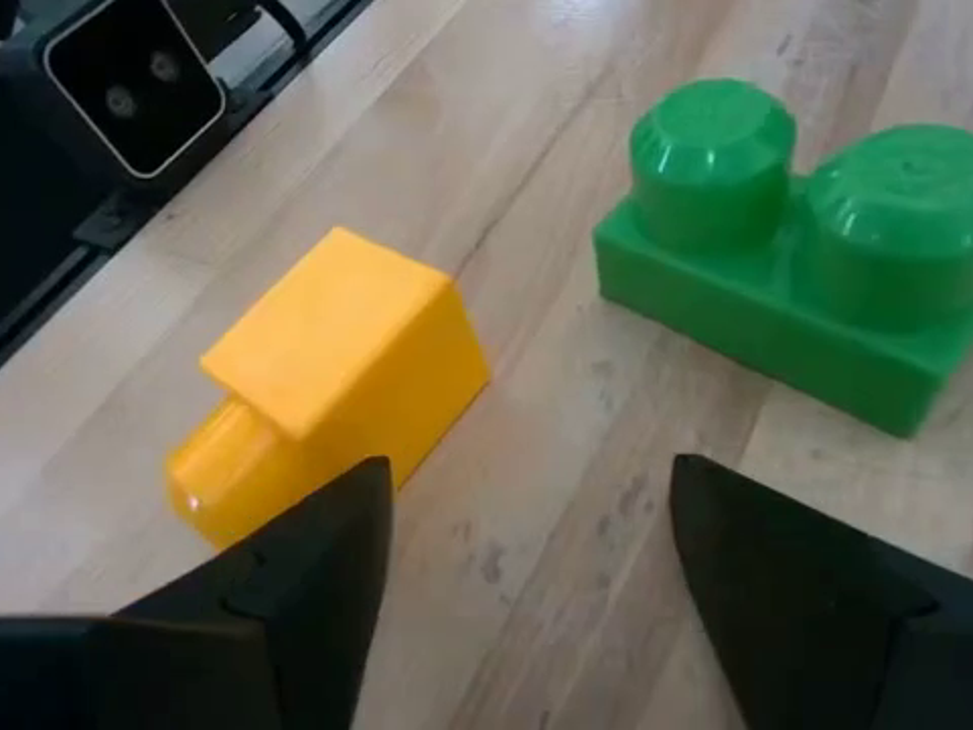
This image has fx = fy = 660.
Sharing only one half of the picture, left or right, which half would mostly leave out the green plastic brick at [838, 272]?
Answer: left
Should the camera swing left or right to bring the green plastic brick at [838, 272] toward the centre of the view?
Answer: right
